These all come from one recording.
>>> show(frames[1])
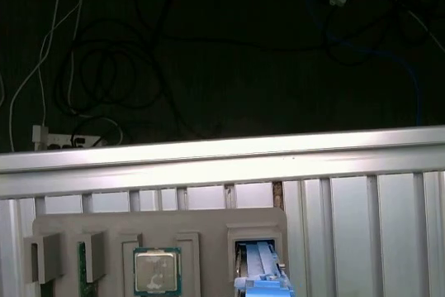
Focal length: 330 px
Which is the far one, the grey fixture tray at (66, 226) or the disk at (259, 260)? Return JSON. {"result": "grey fixture tray"}
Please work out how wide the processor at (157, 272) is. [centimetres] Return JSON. {"result_cm": 3.7}
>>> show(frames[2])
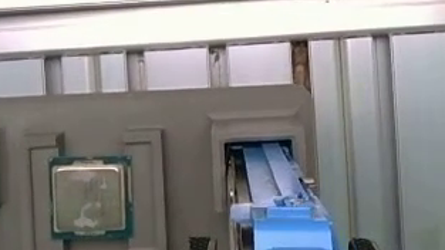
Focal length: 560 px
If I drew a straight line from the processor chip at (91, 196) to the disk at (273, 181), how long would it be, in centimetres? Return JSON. {"result_cm": 11.0}
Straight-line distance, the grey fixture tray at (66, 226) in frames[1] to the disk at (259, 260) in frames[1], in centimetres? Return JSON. {"result_cm": 17.3}
